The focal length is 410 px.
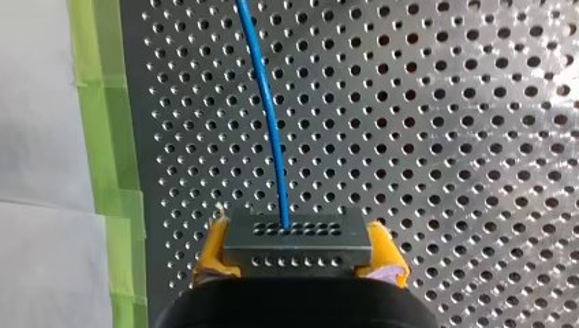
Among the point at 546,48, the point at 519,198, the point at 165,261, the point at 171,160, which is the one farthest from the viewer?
the point at 165,261

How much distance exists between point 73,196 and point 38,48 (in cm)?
13.7

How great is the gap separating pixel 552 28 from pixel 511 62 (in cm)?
3.2

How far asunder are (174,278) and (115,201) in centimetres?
9.0

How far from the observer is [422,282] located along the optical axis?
336mm

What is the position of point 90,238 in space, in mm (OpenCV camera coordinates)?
(-195, 61, 403)

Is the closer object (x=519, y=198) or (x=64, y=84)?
(x=519, y=198)

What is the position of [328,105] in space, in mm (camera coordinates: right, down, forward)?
(29, -54, 320)

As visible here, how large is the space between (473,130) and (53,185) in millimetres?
377

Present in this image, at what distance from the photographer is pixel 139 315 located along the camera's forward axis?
1.337ft

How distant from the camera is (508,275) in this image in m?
0.317

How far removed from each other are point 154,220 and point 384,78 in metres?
0.237

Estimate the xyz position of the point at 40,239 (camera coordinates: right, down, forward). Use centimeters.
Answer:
(-25.6, 6.6, 42.2)

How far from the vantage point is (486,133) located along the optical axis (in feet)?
0.982

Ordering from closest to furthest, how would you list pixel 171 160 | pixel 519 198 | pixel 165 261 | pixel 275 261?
pixel 275 261
pixel 519 198
pixel 171 160
pixel 165 261

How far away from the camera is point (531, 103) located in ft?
0.943

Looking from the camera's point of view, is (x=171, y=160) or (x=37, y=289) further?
(x=37, y=289)

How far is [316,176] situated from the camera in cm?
33.5

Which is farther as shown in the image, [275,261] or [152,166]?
[152,166]

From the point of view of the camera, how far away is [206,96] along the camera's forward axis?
34.1 cm

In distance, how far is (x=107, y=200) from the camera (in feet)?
1.268

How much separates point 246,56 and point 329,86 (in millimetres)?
71

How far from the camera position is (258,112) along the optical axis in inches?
13.14
